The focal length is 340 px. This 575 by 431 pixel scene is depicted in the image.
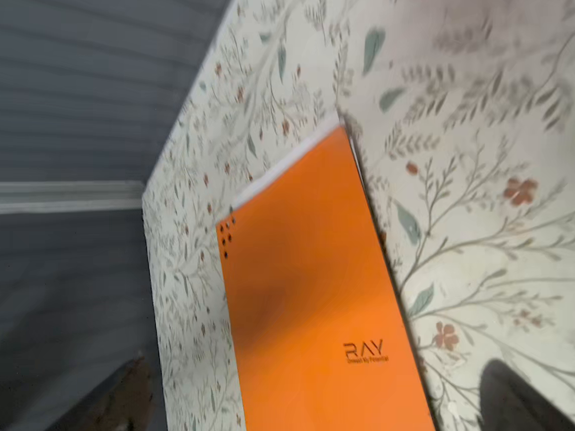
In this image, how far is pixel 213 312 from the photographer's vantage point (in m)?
0.496

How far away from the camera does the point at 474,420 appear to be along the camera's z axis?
187 mm

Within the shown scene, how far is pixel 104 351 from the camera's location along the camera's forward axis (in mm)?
763

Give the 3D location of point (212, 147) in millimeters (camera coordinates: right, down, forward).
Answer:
(-103, -91, 474)

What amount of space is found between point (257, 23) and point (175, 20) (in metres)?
0.179

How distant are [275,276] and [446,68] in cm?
23.1

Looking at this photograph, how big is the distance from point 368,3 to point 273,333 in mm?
289

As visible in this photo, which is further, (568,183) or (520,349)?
(520,349)

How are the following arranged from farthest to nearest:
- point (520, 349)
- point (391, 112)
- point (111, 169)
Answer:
point (111, 169), point (391, 112), point (520, 349)

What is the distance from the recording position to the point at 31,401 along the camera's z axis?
68.7 centimetres

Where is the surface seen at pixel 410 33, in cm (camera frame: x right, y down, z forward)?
(7.9, -10.9, 20.0)

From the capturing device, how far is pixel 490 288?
17.3 cm

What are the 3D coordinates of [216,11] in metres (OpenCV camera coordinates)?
(-0.100, -0.273, 0.470)

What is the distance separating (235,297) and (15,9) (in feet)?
1.346

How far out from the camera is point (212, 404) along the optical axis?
20.26 inches

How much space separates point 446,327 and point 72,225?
2.761 ft

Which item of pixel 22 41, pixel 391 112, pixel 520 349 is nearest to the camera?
pixel 520 349

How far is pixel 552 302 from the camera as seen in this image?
150mm

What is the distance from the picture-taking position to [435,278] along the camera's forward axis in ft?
0.656

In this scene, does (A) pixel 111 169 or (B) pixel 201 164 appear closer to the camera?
(B) pixel 201 164

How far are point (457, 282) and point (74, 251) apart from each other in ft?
2.718

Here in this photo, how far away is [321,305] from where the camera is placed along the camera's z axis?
0.284m

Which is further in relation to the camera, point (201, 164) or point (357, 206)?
point (201, 164)
